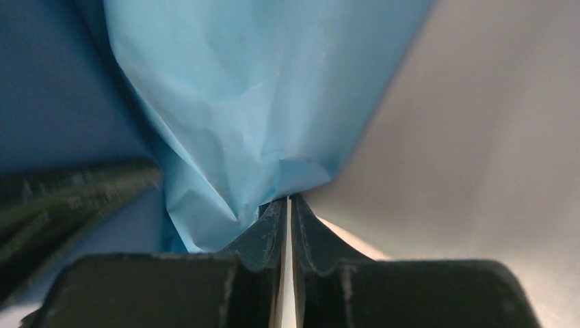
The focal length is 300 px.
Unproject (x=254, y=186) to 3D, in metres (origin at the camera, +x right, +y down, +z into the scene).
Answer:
(-0.018, 0.010, 0.138)

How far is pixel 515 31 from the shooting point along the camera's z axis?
7.5cm

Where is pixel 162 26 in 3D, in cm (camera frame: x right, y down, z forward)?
(-5.3, -5.6, 11.9)

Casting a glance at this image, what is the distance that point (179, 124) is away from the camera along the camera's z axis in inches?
5.54

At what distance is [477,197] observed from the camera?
3.72 inches

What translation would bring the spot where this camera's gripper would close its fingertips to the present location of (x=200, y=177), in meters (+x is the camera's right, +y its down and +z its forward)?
(-0.046, -0.010, 0.003)

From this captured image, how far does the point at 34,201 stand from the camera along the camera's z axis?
0.089m

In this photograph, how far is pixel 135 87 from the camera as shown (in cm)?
13.5

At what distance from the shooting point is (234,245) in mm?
83

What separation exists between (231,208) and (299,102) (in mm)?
70

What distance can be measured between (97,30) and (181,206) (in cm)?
9.2

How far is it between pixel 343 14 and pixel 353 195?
70 millimetres

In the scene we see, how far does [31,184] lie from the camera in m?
0.090

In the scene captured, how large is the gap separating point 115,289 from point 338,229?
4.50 inches

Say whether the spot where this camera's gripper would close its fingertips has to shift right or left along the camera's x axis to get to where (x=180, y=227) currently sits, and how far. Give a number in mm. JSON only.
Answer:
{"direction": "left", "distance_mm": 62}

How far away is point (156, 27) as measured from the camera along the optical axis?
120 mm

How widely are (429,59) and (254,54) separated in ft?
0.203

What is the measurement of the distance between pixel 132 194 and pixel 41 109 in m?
0.048

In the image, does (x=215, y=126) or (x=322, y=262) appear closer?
(x=322, y=262)

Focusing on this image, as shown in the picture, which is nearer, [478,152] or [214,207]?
[478,152]

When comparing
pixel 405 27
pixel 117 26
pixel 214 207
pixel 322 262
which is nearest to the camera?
pixel 322 262

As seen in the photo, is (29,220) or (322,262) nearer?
(322,262)

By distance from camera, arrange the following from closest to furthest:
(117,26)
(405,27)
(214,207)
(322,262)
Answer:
(322,262), (405,27), (117,26), (214,207)

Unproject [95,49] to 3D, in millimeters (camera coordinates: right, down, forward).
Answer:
(-84, -49, 124)

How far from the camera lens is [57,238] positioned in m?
0.105

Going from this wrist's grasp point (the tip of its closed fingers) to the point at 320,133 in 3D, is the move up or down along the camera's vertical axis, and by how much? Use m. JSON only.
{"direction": "up", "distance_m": 0.029}

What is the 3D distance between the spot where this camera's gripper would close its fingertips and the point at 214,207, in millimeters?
42
